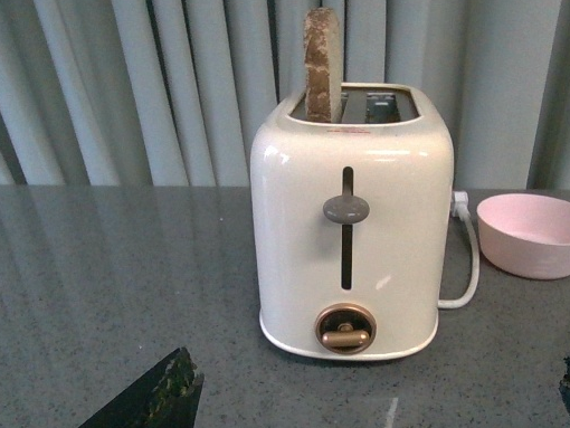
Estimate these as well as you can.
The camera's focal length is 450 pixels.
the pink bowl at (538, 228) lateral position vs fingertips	right: 21.5 cm
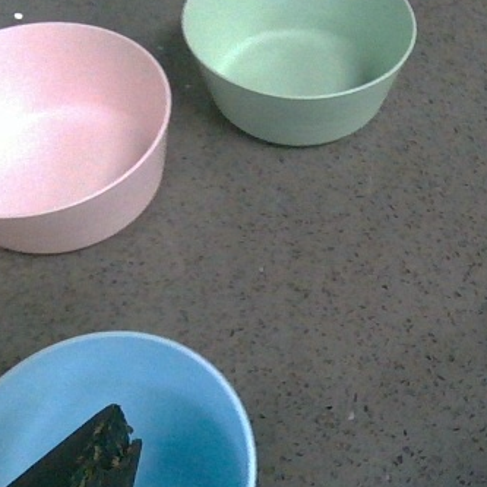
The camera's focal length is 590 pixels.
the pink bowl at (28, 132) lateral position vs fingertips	left: 15.6 cm
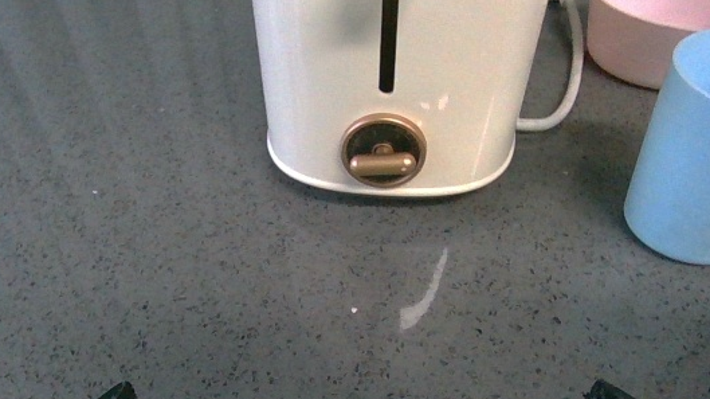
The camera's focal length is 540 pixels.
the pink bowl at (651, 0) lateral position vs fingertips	right: 24.4 cm
